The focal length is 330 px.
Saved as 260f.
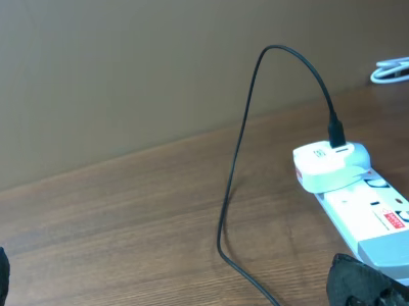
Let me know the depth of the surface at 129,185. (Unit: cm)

Close to 53.3 cm.

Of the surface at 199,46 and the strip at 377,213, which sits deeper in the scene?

The surface at 199,46, I'd say.

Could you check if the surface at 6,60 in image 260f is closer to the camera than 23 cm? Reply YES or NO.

NO.

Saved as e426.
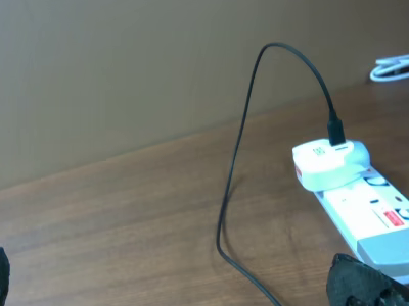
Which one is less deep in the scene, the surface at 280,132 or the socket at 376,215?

Should be the socket at 376,215.

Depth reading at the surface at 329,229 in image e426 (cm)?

Roughly 34.3 cm.

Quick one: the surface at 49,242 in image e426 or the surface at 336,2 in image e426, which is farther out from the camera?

Probably the surface at 336,2 in image e426.

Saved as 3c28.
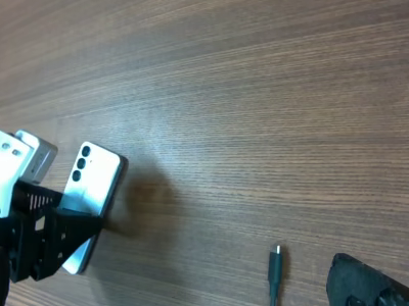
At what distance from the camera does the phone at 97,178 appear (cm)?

36.6 cm or so.

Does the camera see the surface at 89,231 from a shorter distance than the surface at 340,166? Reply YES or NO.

NO.

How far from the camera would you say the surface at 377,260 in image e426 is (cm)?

27.3 cm, roughly.

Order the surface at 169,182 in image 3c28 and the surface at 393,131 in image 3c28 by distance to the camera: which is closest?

The closer one is the surface at 393,131 in image 3c28.

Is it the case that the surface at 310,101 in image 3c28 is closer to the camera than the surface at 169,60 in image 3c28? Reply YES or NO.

YES.

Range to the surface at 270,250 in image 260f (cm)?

Approximately 34.1 cm.

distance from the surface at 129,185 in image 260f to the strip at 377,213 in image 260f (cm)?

~35.3 cm

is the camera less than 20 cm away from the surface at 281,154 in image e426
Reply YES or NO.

NO.

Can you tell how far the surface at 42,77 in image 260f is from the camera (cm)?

I'd estimate 56.4 cm.

